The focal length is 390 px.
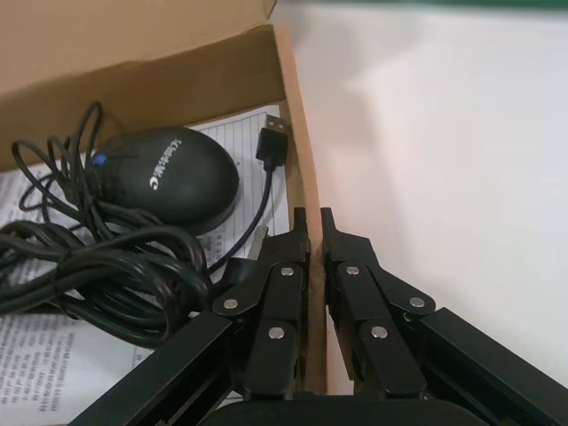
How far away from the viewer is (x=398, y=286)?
4.18 inches

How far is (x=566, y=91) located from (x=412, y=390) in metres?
0.20

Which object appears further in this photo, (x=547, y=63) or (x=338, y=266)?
(x=547, y=63)

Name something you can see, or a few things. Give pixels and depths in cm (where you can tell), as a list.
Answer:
- leaflet [11,363]: 19.7 cm
- mouse [167,177]: 19.0 cm
- cable [82,276]

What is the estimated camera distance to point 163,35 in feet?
0.72

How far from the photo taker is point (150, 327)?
16.5 cm

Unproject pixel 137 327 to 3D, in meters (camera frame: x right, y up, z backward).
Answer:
(-0.063, -0.049, -0.167)

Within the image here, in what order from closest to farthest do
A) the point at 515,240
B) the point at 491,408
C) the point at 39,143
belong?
the point at 491,408 < the point at 515,240 < the point at 39,143

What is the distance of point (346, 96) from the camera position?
0.24 meters

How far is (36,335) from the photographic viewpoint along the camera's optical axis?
201 millimetres

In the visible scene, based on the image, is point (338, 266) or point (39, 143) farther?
point (39, 143)

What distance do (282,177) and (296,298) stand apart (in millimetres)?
126

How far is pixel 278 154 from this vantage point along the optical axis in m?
0.21

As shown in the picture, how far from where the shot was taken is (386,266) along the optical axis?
0.635 feet

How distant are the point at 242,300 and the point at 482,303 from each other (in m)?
0.12

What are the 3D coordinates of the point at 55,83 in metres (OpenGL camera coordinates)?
(-0.128, 0.072, -0.219)

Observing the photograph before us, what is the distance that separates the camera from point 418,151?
8.36 inches

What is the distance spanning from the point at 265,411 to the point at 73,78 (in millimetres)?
217
